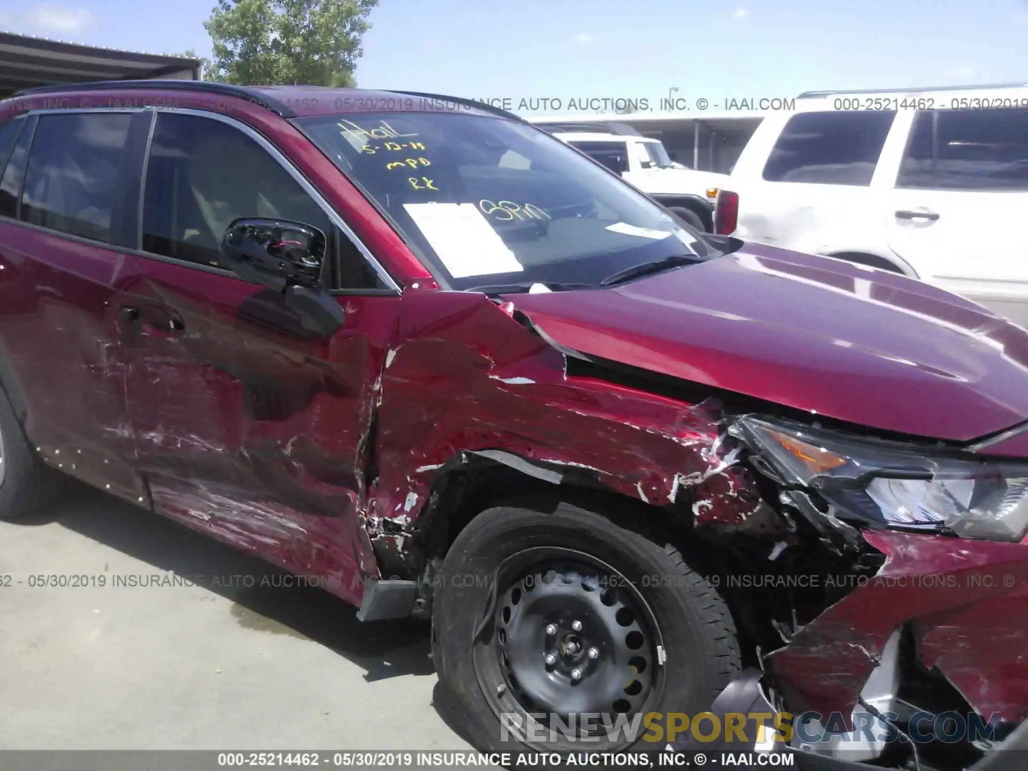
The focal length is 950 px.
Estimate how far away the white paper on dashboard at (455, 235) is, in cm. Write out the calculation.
Edges: (403, 205), (522, 270)
Real size ≈ 41.0 cm
Size in the image = √((522 − 403)² + (270 − 205)²) = 136 px
Distance = focal length × real size ÷ size in the image = 950 × 41.0 ÷ 136 = 286.4 cm
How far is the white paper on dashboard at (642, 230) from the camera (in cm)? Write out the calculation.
Edges: (608, 225), (668, 237)
Real size ≈ 22.2 cm
Size in the image = √((668 − 608)² + (237 − 225)²) = 61 px
Distance = focal length × real size ÷ size in the image = 950 × 22.2 ÷ 61 = 345.7 cm
